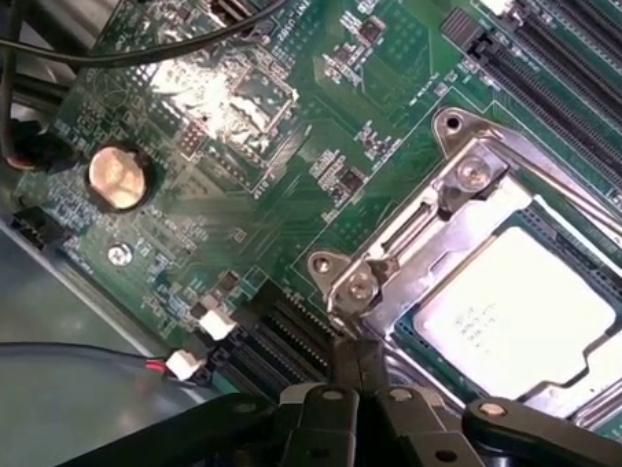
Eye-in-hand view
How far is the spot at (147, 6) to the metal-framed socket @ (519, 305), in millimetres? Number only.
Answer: 136
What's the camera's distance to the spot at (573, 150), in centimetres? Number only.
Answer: 13.7
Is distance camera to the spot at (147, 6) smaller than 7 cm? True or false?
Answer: False
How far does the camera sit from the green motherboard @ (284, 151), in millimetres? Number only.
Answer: 159
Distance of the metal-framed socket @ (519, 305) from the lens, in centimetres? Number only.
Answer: 14.8
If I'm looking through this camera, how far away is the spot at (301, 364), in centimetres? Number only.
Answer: 17.6
